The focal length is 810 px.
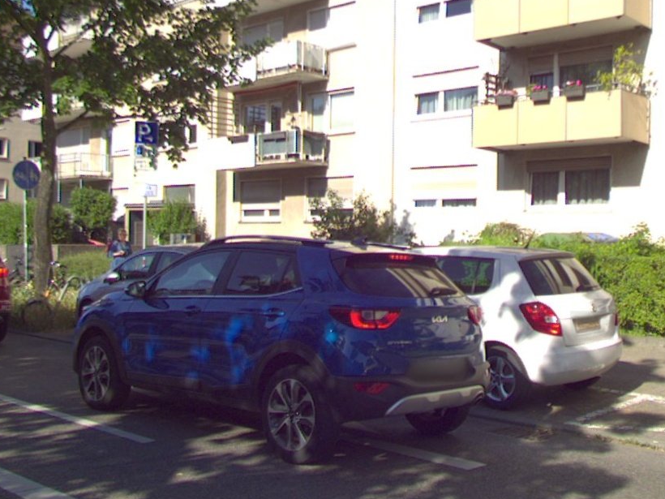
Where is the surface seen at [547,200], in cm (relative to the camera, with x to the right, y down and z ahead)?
(573, -128, 2123)

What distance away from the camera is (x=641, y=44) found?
18.9 m

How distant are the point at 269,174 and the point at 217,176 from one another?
2.48 meters

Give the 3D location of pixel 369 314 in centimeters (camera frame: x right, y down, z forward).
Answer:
(24, 40, 516)

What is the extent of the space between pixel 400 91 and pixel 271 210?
703cm

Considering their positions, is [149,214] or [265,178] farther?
[149,214]

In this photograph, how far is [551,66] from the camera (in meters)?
20.8

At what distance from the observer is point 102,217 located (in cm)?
3225

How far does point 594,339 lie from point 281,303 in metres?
3.45

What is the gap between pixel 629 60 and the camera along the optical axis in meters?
18.4

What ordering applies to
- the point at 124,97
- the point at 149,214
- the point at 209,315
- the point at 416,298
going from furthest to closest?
the point at 149,214 > the point at 124,97 > the point at 209,315 > the point at 416,298

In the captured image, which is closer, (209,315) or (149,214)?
(209,315)

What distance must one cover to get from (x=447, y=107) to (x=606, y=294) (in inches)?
644

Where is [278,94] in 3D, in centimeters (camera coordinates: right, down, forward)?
(-183, -524, 2815)

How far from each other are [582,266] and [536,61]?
14.3m

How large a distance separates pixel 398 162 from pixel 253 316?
18.8 meters

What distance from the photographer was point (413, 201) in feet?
79.1

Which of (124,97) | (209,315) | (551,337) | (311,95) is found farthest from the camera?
(311,95)

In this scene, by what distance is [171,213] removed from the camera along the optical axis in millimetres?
29341

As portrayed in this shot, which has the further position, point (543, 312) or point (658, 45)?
point (658, 45)

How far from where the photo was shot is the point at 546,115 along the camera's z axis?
19.0 m

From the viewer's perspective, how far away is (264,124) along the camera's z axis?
28694 mm

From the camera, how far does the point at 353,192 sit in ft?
84.1
